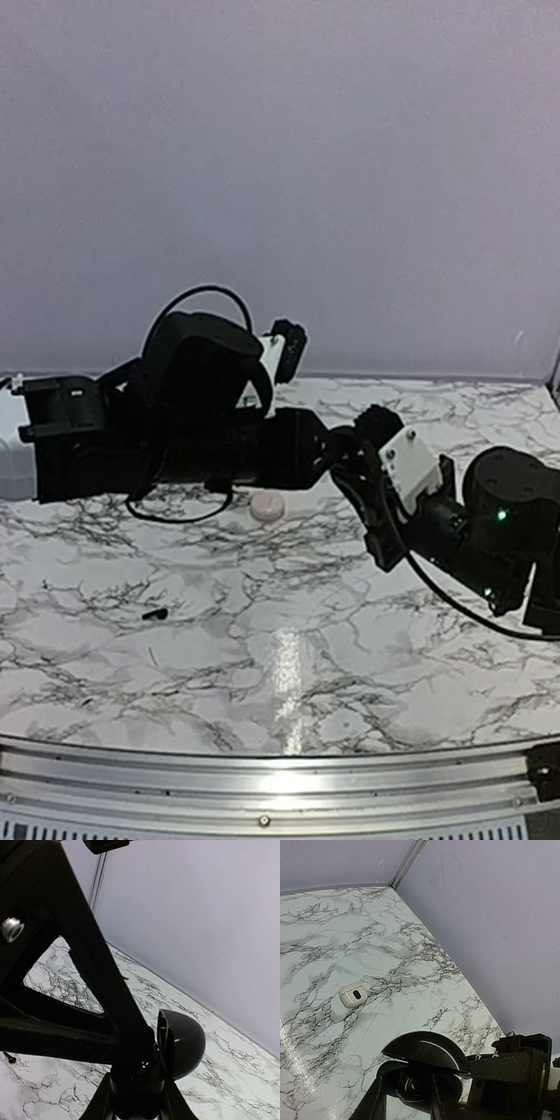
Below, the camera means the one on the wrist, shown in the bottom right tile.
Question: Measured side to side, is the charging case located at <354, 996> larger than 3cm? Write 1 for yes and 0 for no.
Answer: 1

